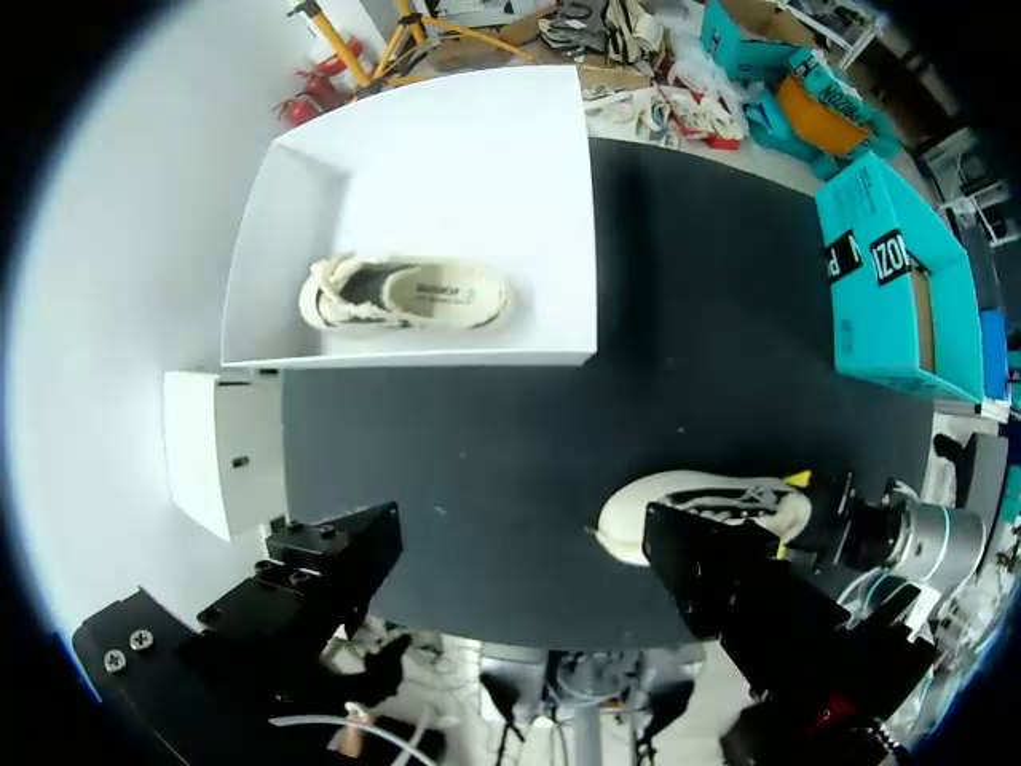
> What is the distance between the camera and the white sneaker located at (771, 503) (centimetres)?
27.1 centimetres
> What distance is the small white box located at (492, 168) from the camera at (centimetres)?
35.3 centimetres
